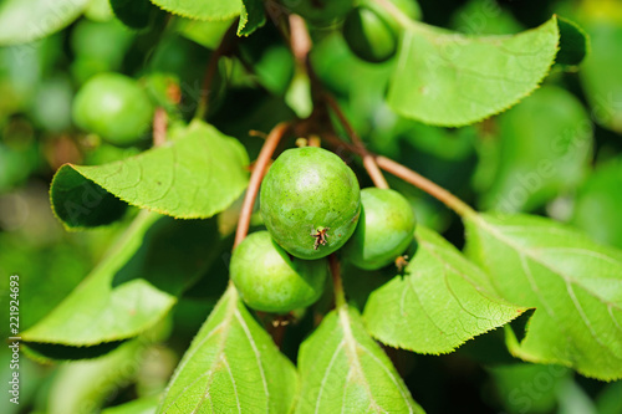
the fruit stem near x=258, y=179 estimated length - 1.5 inches
gripper opening for the green fruit near x=310, y=202 - 1.0 inches
the fruit cluster width - 1.8 inches
the green fruit near x=310, y=202/the green leaf near x=132, y=284 closer to camera - the green fruit
